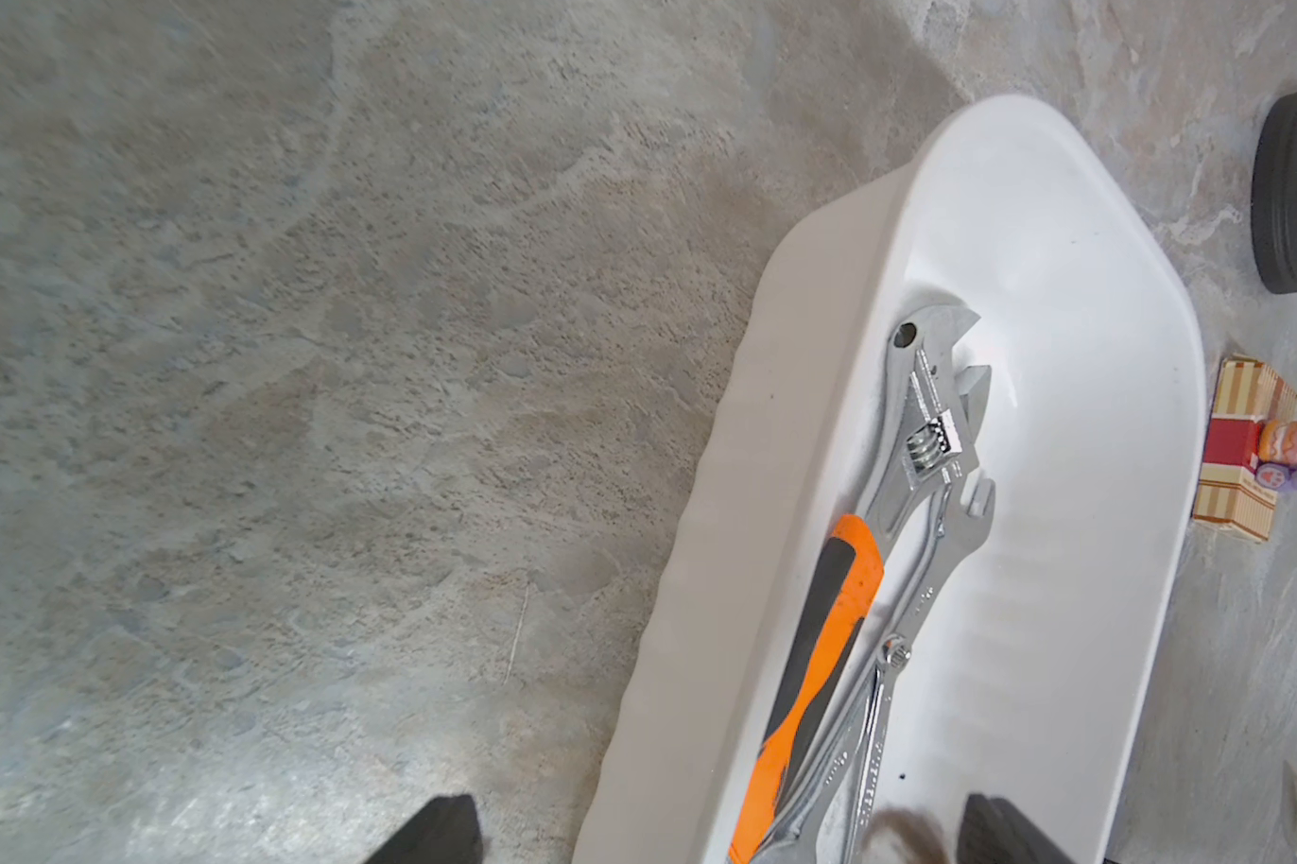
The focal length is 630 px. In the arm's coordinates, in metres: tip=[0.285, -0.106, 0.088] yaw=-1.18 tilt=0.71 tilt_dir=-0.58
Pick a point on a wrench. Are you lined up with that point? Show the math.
Wrench: at (966, 528)
Spot straight below the gripper: (546, 644)
Error right in the image ≈ 0.152 m
Error up in the image ≈ 0.011 m
Image right, in the arm's axes = (cos(yaw), sin(yaw)) = (cos(-1.18), sin(-1.18)) = (0.381, -0.925)
Image up, in the arm's axes = (-sin(yaw), cos(yaw)) = (0.925, 0.381)
Move = error right × image right + error up × image up = 0.152 × (0.381, -0.925) + 0.011 × (0.925, 0.381) = (0.068, -0.136) m
New position = tip + move = (0.285, -0.106) + (0.068, -0.136) = (0.353, -0.242) m
Length of the move = √(0.068² + (-0.136)²) = 0.152 m
Lined up (within 0.02 m)? 0.152 ≥ 0.02, so no
